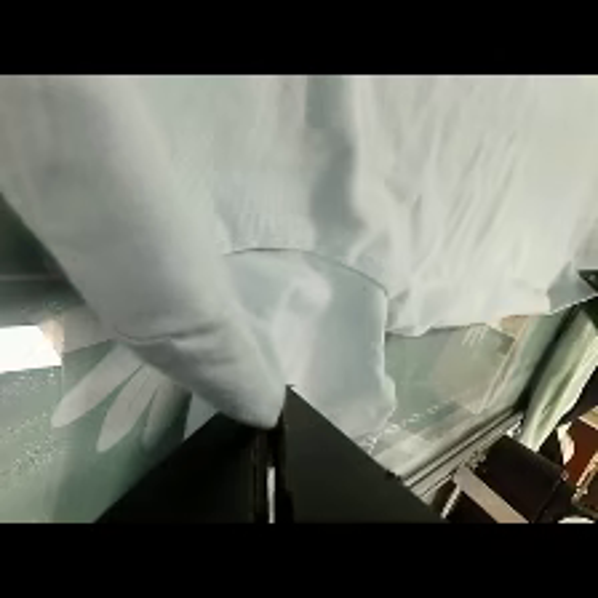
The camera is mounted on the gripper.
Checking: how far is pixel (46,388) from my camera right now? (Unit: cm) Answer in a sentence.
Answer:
Pixel (46,388) is at a depth of 15.9 cm.
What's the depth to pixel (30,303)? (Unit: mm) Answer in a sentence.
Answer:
The estimated depth of pixel (30,303) from the camera is 143 mm.
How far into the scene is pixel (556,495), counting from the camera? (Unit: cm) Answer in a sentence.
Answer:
From the viewpoint of this photo, pixel (556,495) is 61.3 cm away.
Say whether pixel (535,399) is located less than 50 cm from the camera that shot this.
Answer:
no
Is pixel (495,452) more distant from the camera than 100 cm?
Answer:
no
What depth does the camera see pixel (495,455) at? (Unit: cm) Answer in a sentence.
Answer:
The depth of pixel (495,455) is 65.5 cm.
